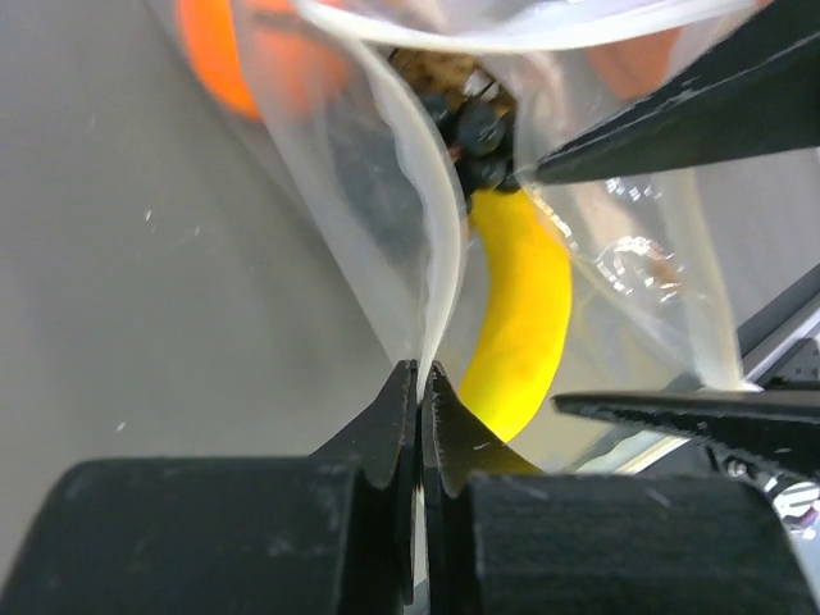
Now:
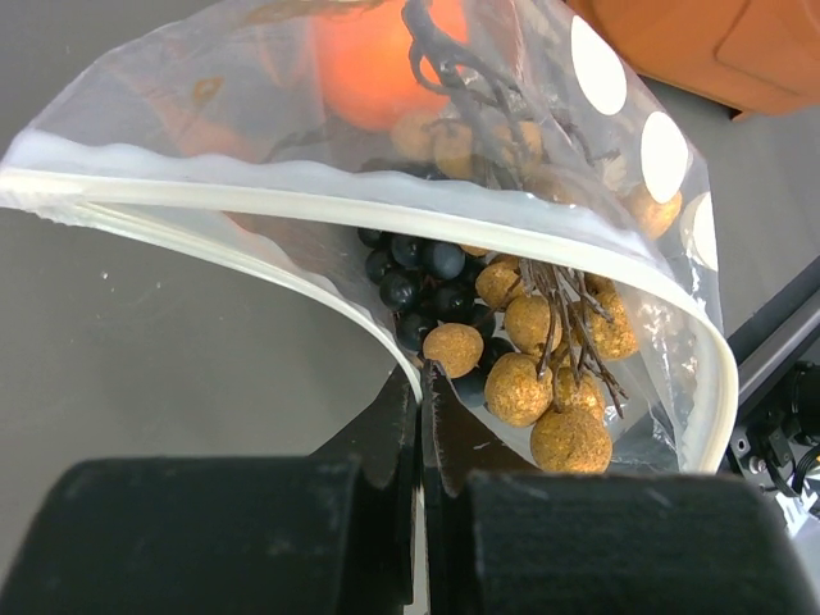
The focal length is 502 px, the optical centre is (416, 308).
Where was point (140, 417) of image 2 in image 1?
[172, 356]
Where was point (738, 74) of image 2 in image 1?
hidden
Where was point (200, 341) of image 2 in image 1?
[234, 287]
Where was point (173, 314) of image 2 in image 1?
[210, 258]
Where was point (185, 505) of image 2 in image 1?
on the gripper
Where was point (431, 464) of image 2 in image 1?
on the gripper
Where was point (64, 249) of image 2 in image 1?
[109, 185]
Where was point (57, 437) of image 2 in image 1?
[90, 369]
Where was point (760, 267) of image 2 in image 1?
[764, 269]
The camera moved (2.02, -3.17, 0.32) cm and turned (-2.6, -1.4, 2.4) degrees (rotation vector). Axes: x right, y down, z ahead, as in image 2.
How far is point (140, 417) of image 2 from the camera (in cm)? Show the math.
Same point in image 1: (172, 356)
Lens distortion: small
With the camera's turn undone = (172, 356) rotated by (2.6, 1.4, -2.4) degrees = (190, 342)
Parallax in y = 342 - 417 = -75 px
Pixels from centre = 342 - 308 = 34 px
Depth = (focal length × move down - pixels from centre × move ahead) / parallax = (502 × (-3.17) - 34 × 0.32) / (-75) = (-1591.34 - 10.88) / (-75) = -1602.22 / (-75) = 21.4 cm
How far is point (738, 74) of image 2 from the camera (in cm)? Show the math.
Same point in image 1: hidden, so can't triangulate
Estimated depth ≈ 32.7 cm
